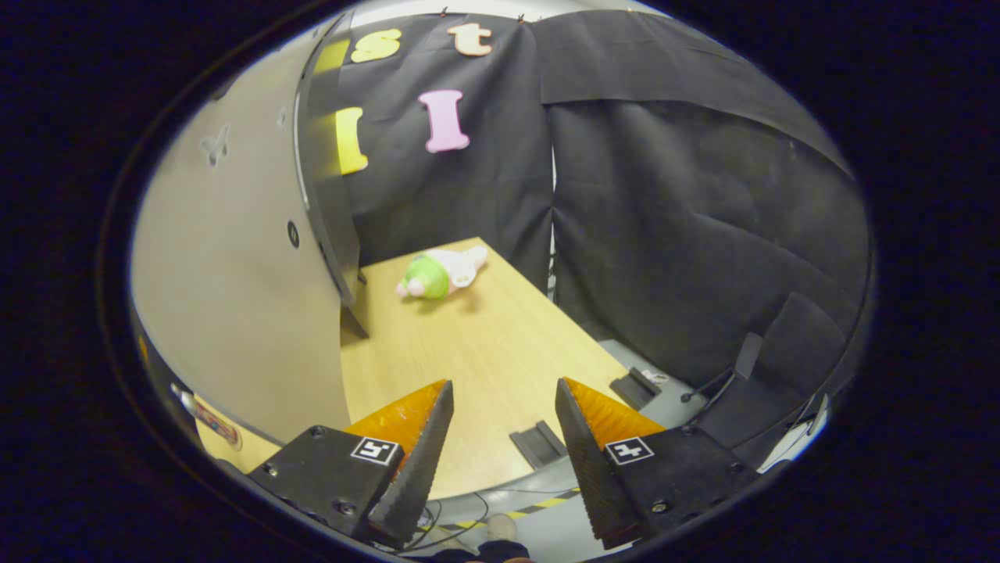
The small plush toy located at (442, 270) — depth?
0.506 m
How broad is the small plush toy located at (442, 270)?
0.163 m
